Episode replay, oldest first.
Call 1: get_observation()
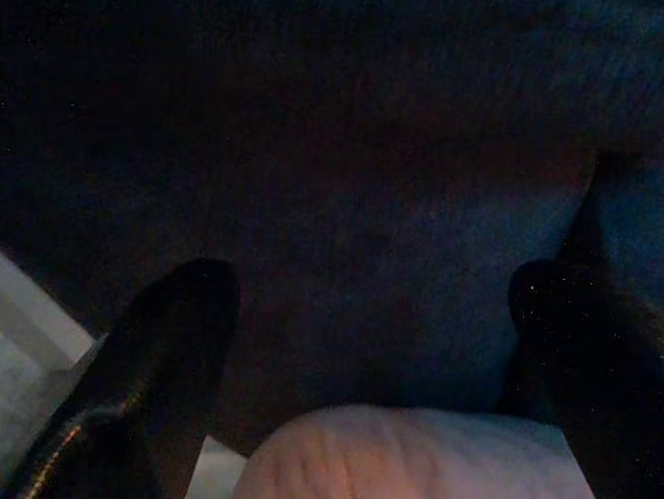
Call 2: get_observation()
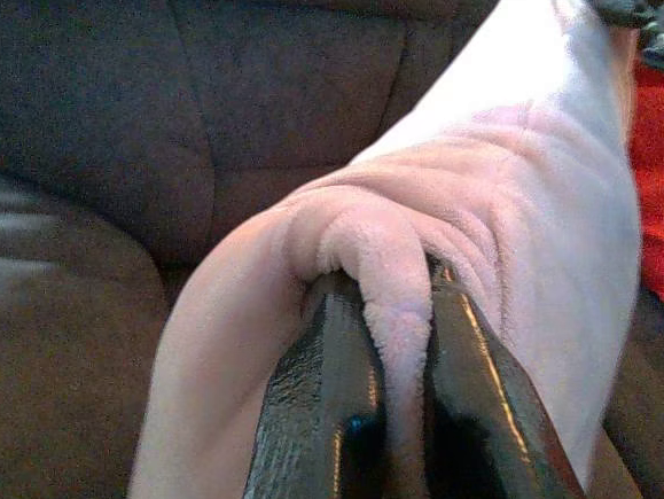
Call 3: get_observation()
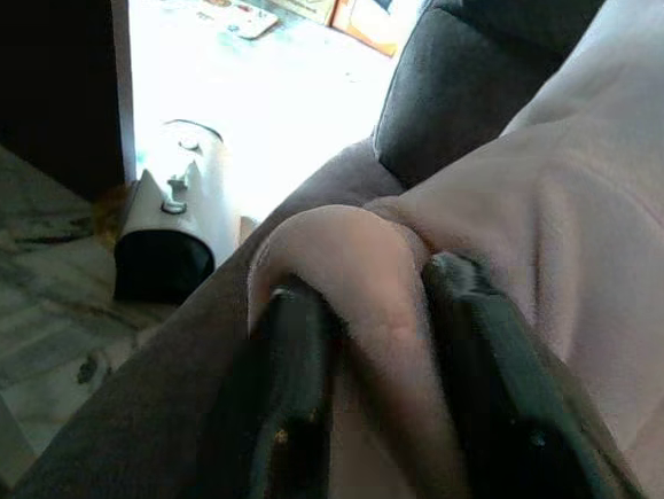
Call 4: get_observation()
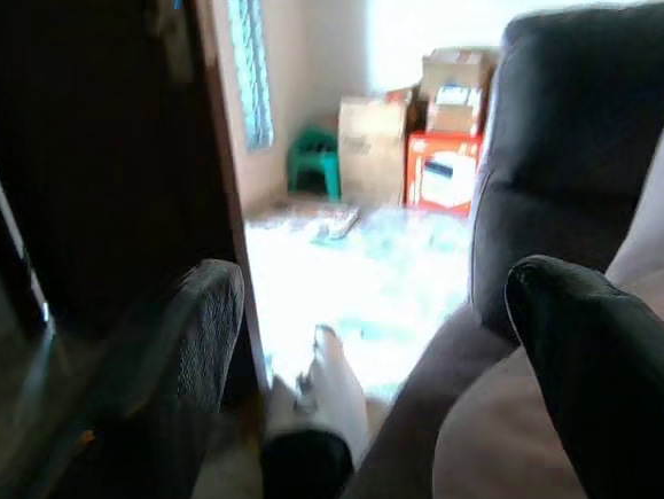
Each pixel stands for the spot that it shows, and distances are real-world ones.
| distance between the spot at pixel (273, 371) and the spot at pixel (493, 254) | 63.5 cm |
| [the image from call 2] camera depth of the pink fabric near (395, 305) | 6.8 cm |
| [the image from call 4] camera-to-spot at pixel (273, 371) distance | 104.8 cm |
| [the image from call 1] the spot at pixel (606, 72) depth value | 8.8 cm |
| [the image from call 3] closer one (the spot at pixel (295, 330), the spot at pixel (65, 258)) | The spot at pixel (295, 330) |
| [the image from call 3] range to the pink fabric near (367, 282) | 7.6 cm |
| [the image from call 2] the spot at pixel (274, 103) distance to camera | 57.4 cm |
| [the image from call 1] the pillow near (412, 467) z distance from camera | 18.4 cm |
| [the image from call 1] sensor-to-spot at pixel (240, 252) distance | 18.0 cm |
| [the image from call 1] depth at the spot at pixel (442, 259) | 18.9 cm |
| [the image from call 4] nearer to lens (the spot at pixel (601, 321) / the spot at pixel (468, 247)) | The spot at pixel (601, 321) |
